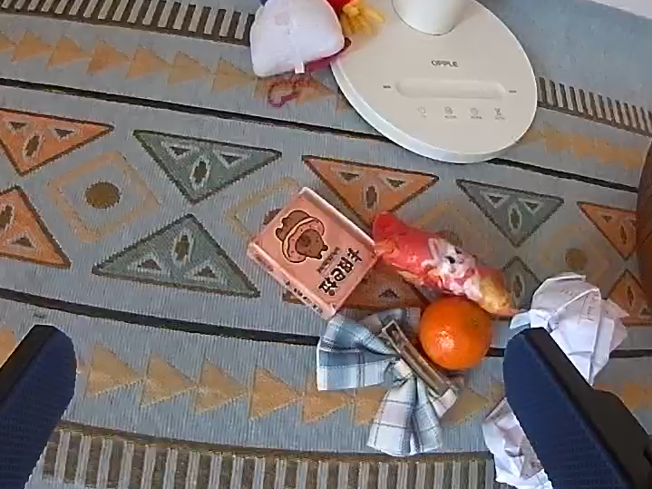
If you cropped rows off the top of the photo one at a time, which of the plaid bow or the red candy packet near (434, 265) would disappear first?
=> the red candy packet
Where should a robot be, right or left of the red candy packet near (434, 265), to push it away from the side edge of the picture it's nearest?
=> right
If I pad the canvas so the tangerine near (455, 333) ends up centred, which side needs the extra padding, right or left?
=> right
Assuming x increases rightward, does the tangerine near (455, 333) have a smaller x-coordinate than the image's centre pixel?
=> no
